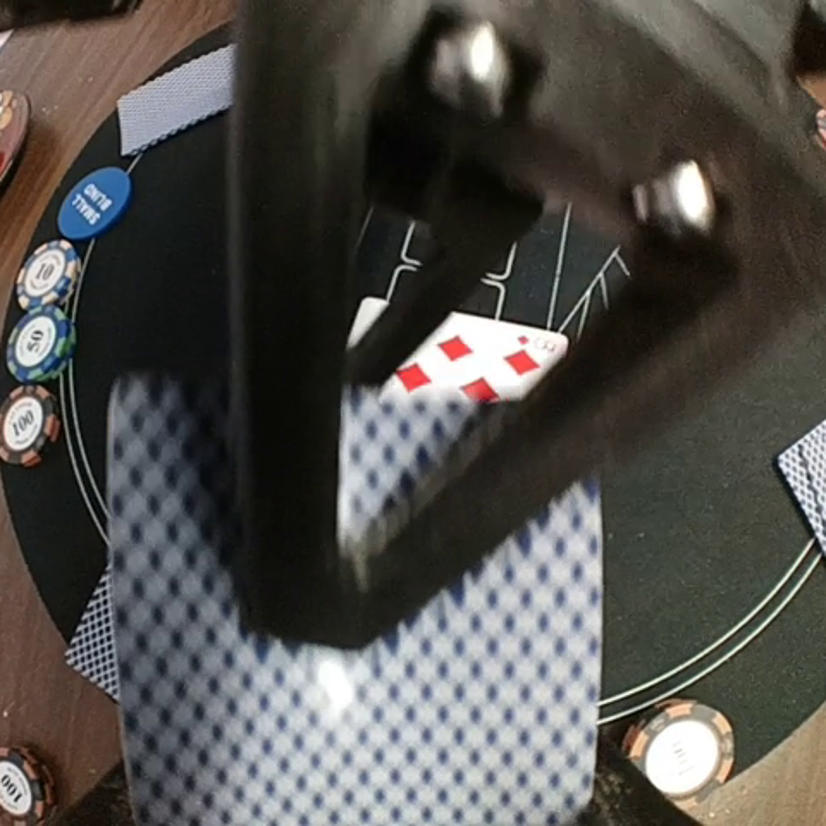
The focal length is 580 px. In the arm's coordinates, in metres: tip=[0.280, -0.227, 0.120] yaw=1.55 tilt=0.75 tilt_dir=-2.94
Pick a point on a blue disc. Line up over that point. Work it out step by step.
Blue disc: at (97, 202)
Spot straight below the gripper: (376, 730)
Offset right in the image ≈ -0.175 m
Offset up in the image ≈ 0.224 m
Image right, in the arm's axes = (cos(yaw), sin(yaw)) = (cos(1.55), sin(1.55)) = (0.021, 1.000)
Image up, in the arm's axes = (-sin(yaw), cos(yaw)) = (-1.000, 0.021)
Move = offset right × image right + offset up × image up = -0.175 × (0.021, 1.000) + 0.224 × (-1.000, 0.021) = (-0.228, -0.170) m
Goal = tip + move = (0.280, -0.227) + (-0.228, -0.170) = (0.052, -0.397) m
Length of the move = √((-0.228)² + (-0.170)²) = 0.284 m
Already lined up (within 0.02 m)? 0.284 ≥ 0.02, so no
